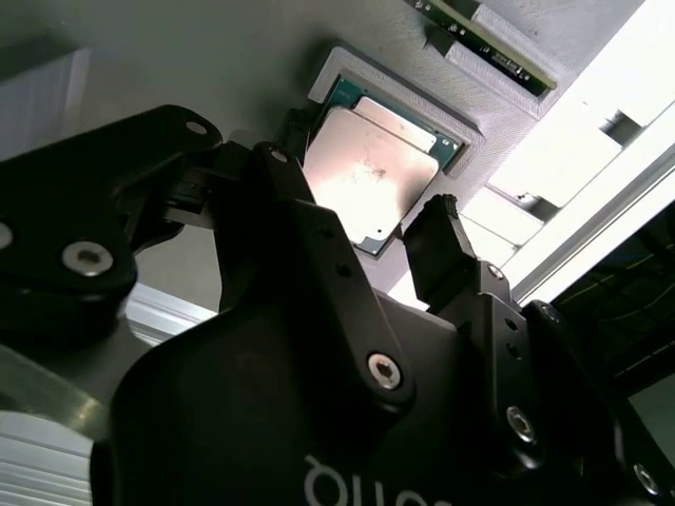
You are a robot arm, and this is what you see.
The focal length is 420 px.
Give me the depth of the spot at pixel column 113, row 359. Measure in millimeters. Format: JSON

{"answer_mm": 64}

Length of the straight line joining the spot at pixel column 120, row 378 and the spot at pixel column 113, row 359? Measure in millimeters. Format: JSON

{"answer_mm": 4}

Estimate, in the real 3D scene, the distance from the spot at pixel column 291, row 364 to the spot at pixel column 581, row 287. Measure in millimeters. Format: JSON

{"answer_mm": 1376}

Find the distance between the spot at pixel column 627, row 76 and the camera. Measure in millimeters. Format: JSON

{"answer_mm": 141}

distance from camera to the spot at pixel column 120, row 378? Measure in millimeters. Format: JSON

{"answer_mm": 63}

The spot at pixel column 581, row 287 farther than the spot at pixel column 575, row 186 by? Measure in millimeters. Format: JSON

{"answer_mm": 1064}

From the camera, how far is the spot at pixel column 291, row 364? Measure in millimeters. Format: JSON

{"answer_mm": 73}

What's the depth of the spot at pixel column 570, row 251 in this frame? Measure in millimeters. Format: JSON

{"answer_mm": 187}

